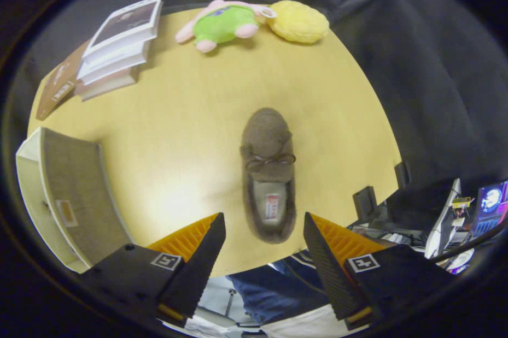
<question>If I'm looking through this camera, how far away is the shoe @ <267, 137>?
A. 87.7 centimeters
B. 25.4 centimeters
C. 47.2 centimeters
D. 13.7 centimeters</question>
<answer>B. 25.4 centimeters</answer>
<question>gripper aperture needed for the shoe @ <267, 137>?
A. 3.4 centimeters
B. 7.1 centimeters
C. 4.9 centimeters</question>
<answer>B. 7.1 centimeters</answer>
